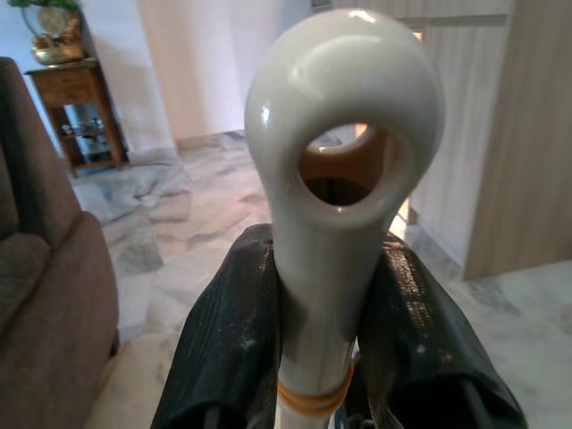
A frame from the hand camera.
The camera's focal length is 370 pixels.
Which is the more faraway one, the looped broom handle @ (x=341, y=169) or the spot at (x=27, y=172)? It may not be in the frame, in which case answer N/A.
the spot at (x=27, y=172)
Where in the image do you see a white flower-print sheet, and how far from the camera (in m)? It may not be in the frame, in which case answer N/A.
N/A
